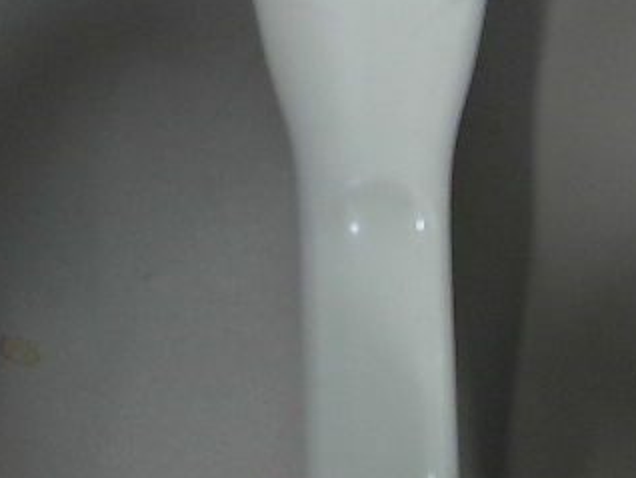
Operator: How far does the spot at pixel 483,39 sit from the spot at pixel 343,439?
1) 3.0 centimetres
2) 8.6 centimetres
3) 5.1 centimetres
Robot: 2
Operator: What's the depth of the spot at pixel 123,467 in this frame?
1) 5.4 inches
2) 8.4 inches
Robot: 2
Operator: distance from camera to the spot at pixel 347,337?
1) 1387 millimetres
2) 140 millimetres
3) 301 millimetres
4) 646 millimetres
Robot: 2
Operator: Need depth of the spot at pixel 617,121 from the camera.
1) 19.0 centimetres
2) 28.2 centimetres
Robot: 1
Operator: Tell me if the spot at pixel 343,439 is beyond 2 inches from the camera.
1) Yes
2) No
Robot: 1
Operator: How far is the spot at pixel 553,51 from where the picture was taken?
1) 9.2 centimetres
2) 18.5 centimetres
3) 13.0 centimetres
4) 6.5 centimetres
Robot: 2
